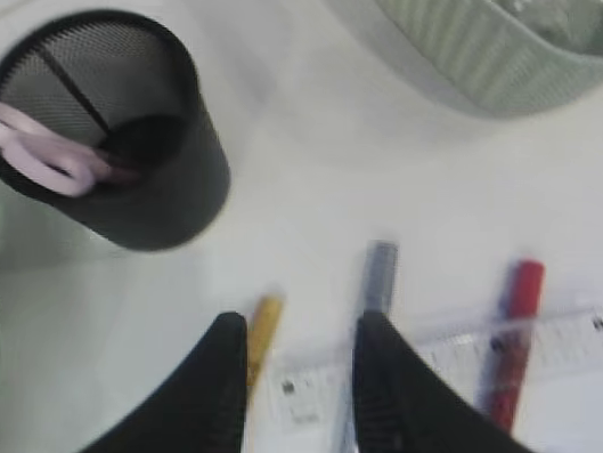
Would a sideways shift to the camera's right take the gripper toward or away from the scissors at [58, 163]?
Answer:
Away from
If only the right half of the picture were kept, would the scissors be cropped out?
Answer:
Yes
